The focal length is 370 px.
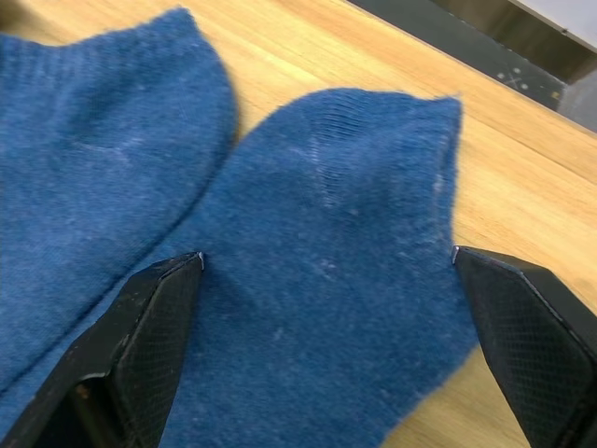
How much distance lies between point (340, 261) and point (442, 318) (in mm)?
31

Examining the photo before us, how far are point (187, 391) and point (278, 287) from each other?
0.035m

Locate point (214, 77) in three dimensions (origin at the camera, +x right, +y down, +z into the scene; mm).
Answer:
(-28, -48, 122)

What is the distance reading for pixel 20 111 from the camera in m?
0.117

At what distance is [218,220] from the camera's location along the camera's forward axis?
0.106 metres

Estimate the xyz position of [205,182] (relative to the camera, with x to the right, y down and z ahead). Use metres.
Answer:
(-0.028, -0.012, 0.109)

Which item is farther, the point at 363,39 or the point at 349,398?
the point at 363,39

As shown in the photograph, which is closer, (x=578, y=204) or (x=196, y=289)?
(x=196, y=289)

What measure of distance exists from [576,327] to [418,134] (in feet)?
0.211

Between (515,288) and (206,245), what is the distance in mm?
77

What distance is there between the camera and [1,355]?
0.095 meters

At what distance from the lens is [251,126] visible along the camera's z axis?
12.4cm

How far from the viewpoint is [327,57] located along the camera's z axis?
5.32 inches

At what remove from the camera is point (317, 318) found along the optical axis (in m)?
0.097

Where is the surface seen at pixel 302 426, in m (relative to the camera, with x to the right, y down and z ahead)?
(0.001, 0.052, 0.092)

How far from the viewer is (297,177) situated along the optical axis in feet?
0.340

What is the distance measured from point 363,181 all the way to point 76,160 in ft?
0.281

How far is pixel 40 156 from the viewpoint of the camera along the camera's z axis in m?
0.109

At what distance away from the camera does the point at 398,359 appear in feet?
0.311
